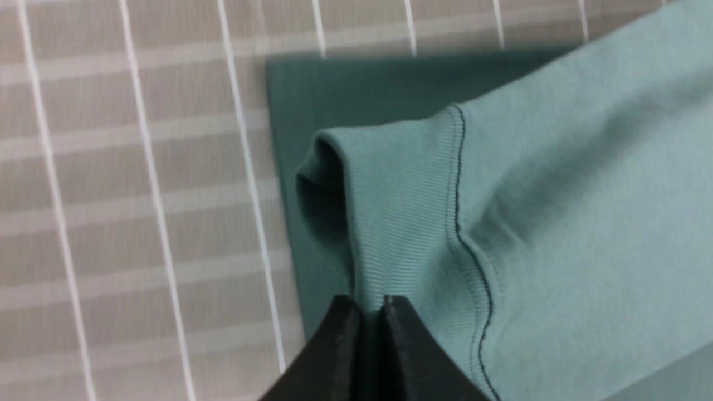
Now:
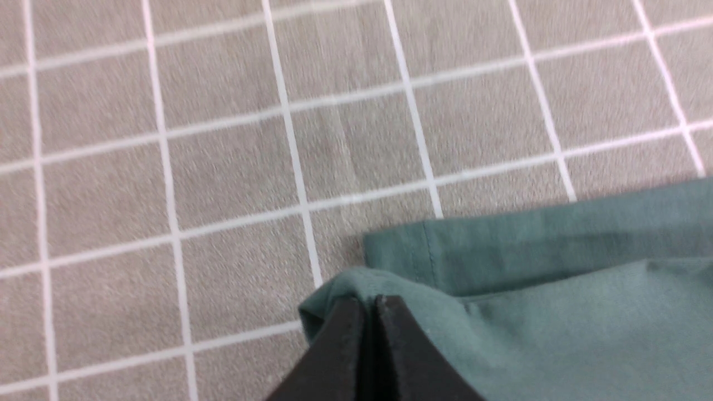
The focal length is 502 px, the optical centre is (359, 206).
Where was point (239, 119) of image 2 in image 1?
out of view
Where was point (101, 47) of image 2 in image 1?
out of view
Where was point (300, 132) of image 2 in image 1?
out of view
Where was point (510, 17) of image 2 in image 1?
out of view
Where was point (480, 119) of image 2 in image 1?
out of view
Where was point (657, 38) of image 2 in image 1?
out of view
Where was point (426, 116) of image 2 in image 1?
out of view
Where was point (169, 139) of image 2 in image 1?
out of view
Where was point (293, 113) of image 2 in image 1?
out of view
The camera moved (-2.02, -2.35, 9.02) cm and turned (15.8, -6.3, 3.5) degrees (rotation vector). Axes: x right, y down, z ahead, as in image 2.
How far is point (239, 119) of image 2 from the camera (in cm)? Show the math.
In image 1: out of view, so can't triangulate
Estimated depth ≈ 19.8 cm
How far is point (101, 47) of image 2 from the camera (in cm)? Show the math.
In image 1: out of view, so can't triangulate
Estimated depth ≈ 20.8 cm
